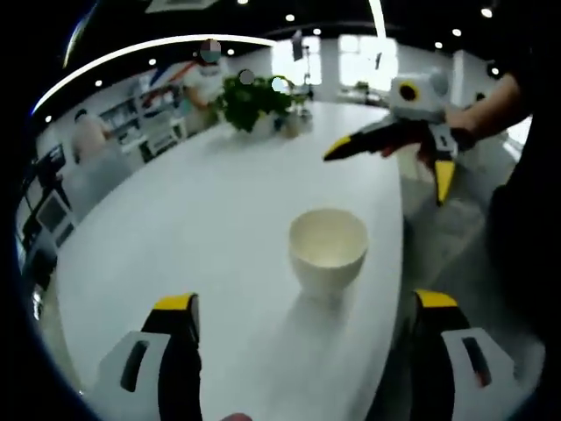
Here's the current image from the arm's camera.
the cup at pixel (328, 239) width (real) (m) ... 0.07
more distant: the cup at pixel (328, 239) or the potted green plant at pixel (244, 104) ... potted green plant
